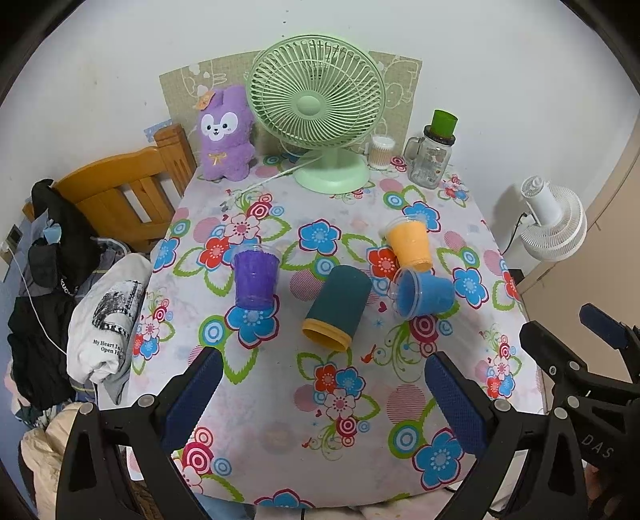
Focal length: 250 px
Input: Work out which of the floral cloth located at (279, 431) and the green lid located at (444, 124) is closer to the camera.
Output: The floral cloth is the nearer one.
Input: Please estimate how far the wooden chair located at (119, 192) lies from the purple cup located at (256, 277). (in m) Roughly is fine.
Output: ~0.68 metres
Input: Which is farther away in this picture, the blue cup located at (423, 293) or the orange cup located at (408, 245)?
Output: Probably the orange cup.
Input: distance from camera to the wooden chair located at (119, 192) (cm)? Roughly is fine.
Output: The depth is 56 centimetres.
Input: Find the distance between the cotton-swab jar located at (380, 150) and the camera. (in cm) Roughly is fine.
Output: Roughly 51 centimetres.
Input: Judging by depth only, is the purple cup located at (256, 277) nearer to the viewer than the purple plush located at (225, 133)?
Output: Yep.
